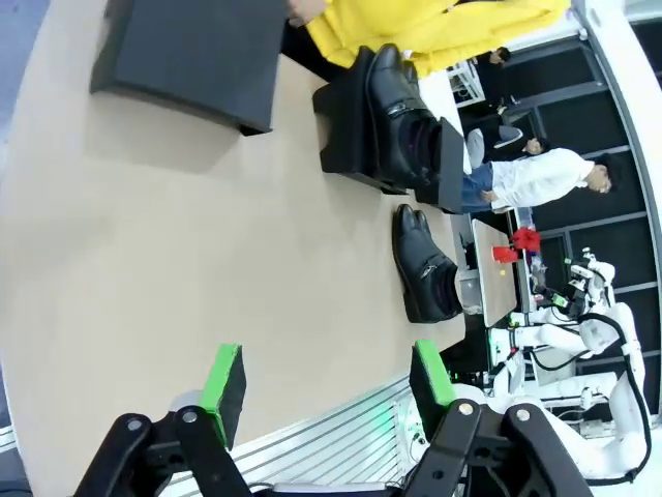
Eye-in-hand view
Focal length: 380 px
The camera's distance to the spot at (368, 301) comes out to twenty-seven inches.
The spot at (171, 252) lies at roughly fifteen inches from the camera.
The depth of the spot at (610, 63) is one hundred four inches.
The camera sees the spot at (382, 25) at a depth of twenty-four inches.
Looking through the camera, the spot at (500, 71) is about one hundred forty-six inches away.
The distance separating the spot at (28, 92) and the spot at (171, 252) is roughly nine inches.
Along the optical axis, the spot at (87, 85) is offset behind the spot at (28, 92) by two inches.
